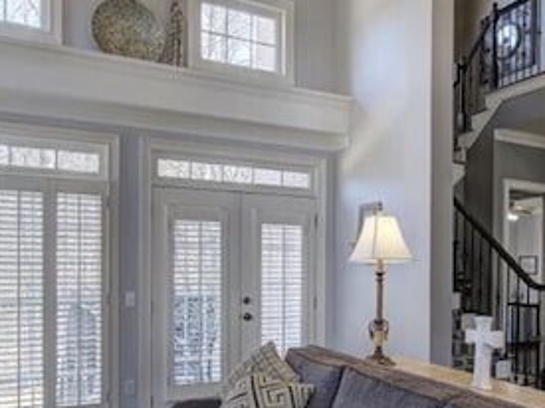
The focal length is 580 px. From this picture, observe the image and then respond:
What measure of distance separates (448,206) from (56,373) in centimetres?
318

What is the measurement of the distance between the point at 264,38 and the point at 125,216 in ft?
6.97

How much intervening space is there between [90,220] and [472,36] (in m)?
5.71

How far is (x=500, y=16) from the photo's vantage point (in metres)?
6.51

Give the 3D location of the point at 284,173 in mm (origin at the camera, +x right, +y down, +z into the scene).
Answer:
(122, -251, 5307)

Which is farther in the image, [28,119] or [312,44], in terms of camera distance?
[312,44]

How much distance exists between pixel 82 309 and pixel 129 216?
0.82 meters

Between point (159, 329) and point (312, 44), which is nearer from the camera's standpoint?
point (159, 329)

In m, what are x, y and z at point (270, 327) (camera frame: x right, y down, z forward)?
(-0.01, 1.12, 5.03)

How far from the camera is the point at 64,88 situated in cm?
438

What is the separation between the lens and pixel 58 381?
434 centimetres

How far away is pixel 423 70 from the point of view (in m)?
4.30

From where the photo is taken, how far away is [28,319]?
4303mm

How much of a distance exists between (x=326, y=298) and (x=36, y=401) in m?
2.54

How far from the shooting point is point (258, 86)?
4.92 m

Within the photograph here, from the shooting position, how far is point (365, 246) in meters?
3.19

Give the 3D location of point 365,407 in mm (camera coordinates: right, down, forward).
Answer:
(384, 837, 2256)

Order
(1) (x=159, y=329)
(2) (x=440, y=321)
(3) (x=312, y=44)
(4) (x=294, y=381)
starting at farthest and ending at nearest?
(3) (x=312, y=44), (1) (x=159, y=329), (2) (x=440, y=321), (4) (x=294, y=381)

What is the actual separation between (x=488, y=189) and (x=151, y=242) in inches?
141

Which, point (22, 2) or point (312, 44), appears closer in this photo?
point (22, 2)

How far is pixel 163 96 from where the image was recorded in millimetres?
4672

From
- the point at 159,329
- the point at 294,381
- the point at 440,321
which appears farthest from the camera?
the point at 159,329

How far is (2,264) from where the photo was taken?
168 inches
